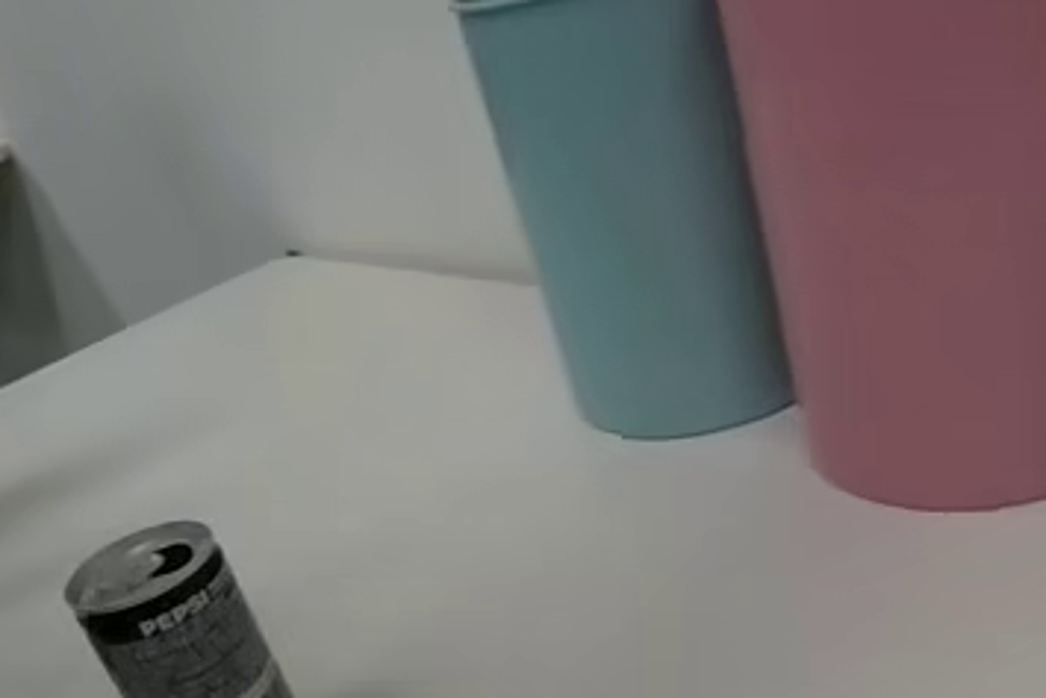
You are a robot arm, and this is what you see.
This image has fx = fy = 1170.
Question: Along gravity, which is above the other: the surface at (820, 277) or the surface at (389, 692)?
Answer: surface at (820, 277)

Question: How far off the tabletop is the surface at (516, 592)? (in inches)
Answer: 0.0

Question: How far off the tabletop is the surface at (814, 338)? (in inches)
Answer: 2.8

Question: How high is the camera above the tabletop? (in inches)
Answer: 10.6

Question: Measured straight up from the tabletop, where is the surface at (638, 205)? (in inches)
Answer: 4.9

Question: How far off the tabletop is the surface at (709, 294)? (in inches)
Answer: 2.9

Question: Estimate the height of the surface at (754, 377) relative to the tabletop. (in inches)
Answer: 1.0

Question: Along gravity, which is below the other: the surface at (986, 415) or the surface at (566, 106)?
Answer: surface at (986, 415)

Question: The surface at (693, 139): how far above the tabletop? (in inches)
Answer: 5.8

